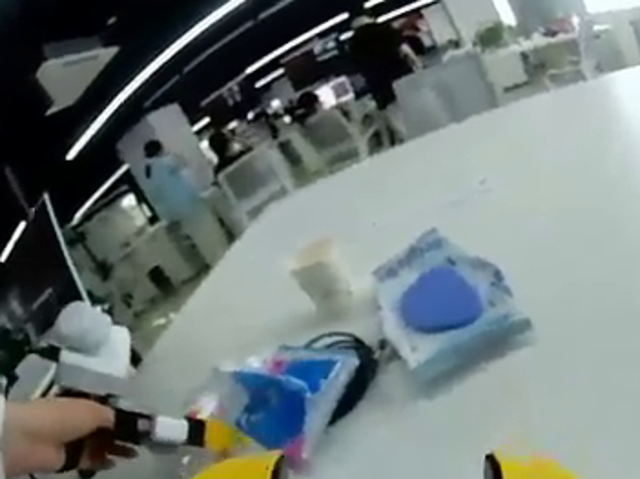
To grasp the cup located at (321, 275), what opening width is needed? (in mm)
60 mm or so.
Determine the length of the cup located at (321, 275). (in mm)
About 90 mm, I think.
